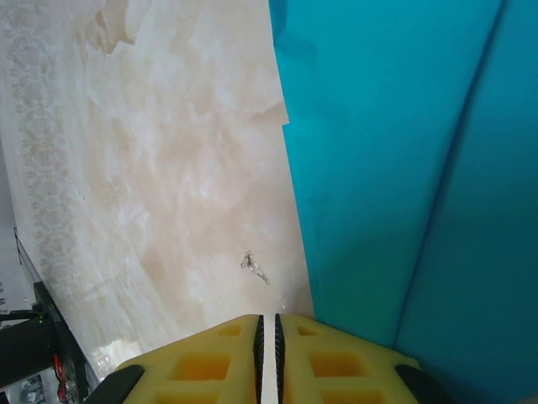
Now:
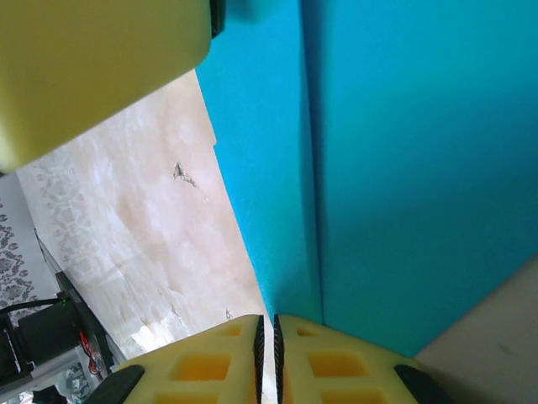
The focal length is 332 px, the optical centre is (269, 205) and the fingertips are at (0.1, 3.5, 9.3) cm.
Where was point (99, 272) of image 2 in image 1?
[83, 286]
